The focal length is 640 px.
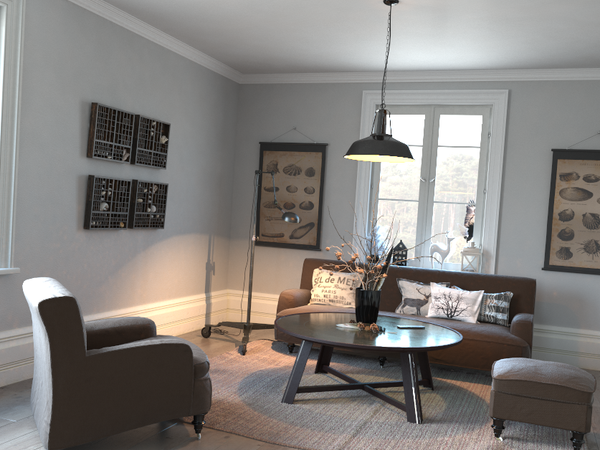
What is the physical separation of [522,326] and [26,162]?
3.83 m

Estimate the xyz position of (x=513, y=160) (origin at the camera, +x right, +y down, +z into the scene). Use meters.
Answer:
(2.04, -0.61, 6.07)

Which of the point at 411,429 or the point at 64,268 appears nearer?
the point at 411,429

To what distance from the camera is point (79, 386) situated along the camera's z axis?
3.03 metres

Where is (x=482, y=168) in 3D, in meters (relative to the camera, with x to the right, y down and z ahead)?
(1.78, -0.55, 6.21)

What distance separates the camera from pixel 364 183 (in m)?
6.58

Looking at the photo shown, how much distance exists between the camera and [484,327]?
16.6ft

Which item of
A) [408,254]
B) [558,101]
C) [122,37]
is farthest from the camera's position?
[408,254]

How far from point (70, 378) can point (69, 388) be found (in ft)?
0.15

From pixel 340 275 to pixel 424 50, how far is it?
6.99 feet

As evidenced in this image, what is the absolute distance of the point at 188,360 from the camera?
10.8 ft

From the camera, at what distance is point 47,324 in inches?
117

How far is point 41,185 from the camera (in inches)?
174

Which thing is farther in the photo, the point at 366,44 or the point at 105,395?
the point at 366,44

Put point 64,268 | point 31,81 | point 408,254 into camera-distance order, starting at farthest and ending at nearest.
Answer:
point 408,254, point 64,268, point 31,81

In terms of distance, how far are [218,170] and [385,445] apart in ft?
13.2

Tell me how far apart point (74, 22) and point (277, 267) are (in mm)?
3300

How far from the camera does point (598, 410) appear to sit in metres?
4.45

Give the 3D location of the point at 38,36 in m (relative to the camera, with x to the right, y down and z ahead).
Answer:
(-1.76, -1.27, 4.32)

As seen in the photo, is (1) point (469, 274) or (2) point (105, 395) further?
(1) point (469, 274)

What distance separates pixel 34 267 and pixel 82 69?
1496 mm

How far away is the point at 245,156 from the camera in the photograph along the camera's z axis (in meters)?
7.08

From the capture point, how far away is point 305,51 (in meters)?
5.88
